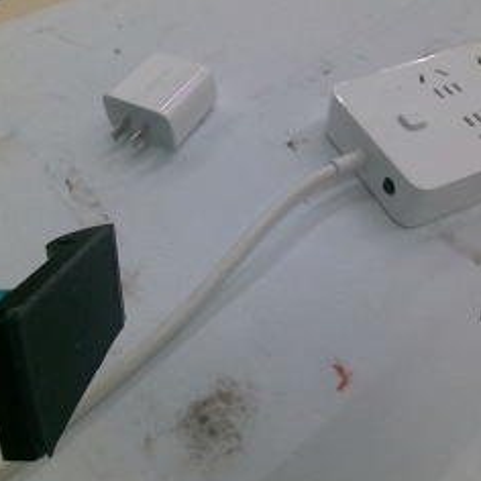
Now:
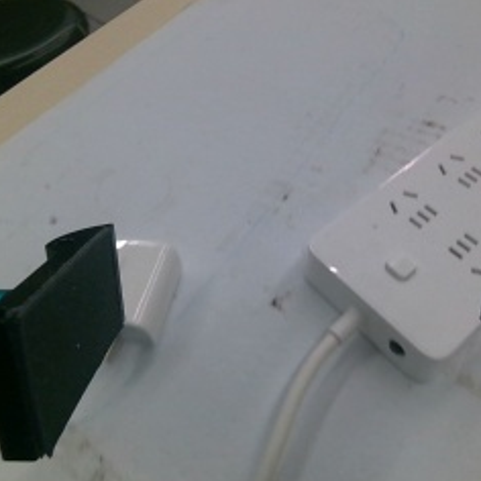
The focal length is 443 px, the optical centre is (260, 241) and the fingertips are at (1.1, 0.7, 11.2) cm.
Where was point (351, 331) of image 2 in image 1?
[351, 170]
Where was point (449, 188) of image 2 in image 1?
out of view
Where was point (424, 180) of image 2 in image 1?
[460, 65]
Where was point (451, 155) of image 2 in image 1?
out of view
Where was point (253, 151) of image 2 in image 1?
[308, 33]
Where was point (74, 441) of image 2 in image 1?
[87, 201]
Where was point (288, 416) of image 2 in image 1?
[273, 217]
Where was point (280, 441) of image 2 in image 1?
[259, 232]
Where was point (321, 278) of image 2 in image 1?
[336, 122]
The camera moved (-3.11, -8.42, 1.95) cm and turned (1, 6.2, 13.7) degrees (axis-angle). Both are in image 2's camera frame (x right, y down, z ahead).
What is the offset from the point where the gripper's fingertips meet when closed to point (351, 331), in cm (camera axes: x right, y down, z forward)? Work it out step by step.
In image 1: (351, 170)
Lens distortion: small
Without the rotation = (351, 170) rotated by (-1, -6.2, -13.7) degrees = (284, 165)
Shift in y = 165 - 331 = -166 px
Pixels from centre = 165 - 241 = -76 px
Depth = (focal length * move down - pixels from centre * move ahead) / shift = (443 * (-8.42) - (-76) * 1.95) / (-166) = (-3730.06 - (-148.2)) / (-166) = -3581.86 / (-166) = 21.6 cm
Right of the camera = (x - centre x) * depth / focal length = (351 - 260) * 21.6 / 443 = 4.4 cm
Down from the camera = (y - centre y) * depth / focal length = (331 - 241) * 21.6 / 443 = 4.4 cm
Offset = (right, down, depth) - fingertips = (4.4, 4.4, 21.6) - (1.1, 0.7, 11.2) = (3.3, 3.7, 10.4) cm
Between the fingers? no
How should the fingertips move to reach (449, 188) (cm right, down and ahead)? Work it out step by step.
In image 1: out of view, so can't triangulate
Depth by eye ~ 24.1 cm
Right of the camera = (x - centre x) * depth / focal length = (449 - 260) * 24.1 / 443 = 10.3 cm
Down from the camera = (y - centre y) * depth / focal length = (188 - 241) * 24.1 / 443 = -2.9 cm
Offset = (right, down, depth) - fingertips = (10.3, -2.9, 24.1) - (1.1, 0.7, 11.2) = (9.2, -3.6, 12.9) cm
Between the fingers? no
